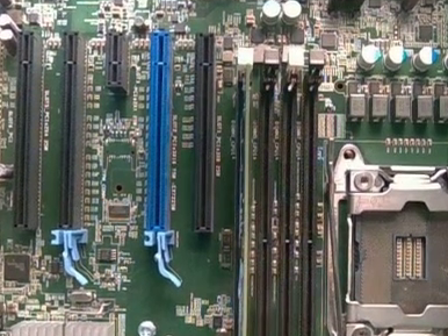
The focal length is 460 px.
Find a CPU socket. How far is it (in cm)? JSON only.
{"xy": [409, 244], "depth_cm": 21.2}
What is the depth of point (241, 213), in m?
0.21
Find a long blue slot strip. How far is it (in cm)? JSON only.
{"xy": [158, 235], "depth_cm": 20.1}
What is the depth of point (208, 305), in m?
0.21
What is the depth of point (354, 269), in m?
0.21
